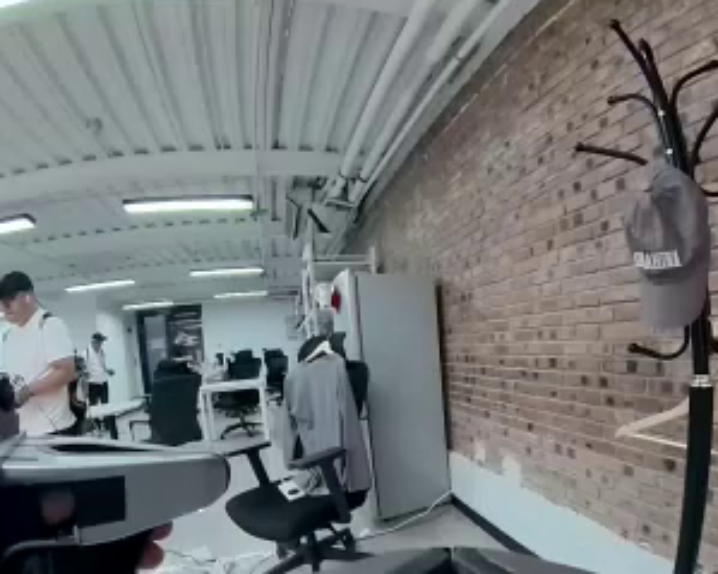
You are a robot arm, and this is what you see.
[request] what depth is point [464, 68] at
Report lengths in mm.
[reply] 1986
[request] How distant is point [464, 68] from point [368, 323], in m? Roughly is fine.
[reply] 1.60
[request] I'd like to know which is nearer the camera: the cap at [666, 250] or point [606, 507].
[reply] cap at [666, 250]
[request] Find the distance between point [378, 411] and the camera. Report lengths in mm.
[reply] 2072
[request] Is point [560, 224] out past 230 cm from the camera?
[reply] No
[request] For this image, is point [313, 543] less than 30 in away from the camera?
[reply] No
